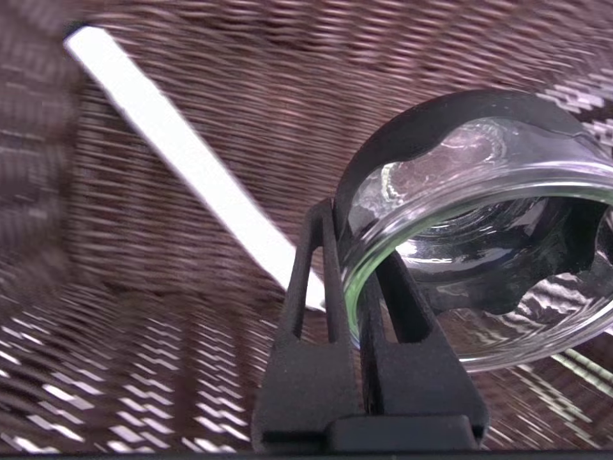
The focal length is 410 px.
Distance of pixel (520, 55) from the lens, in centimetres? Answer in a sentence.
The estimated depth of pixel (520, 55) from the camera is 19.4 cm.
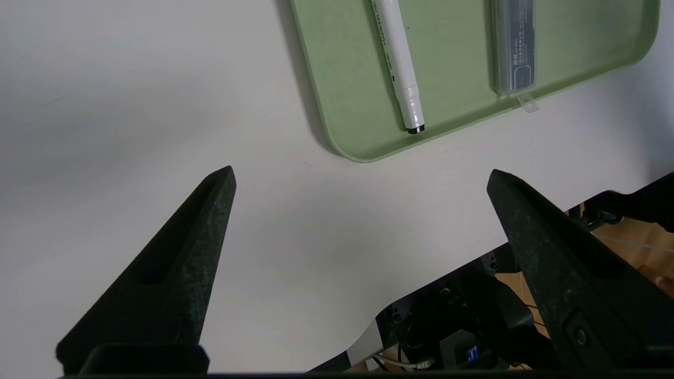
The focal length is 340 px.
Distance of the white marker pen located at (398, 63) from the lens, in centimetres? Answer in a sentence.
The estimated depth of the white marker pen located at (398, 63) from the camera is 24.5 cm.
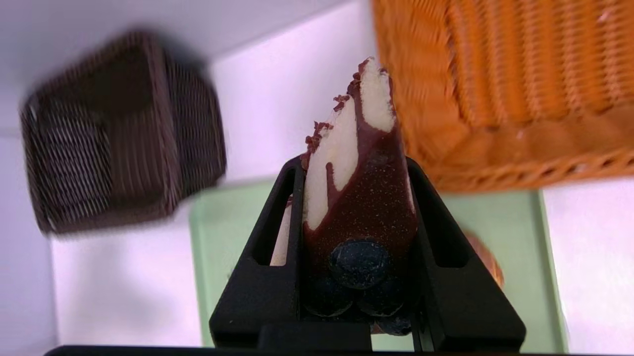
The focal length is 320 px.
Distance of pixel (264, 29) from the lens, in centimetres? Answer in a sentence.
The estimated depth of pixel (264, 29) from the camera is 36.5 cm.
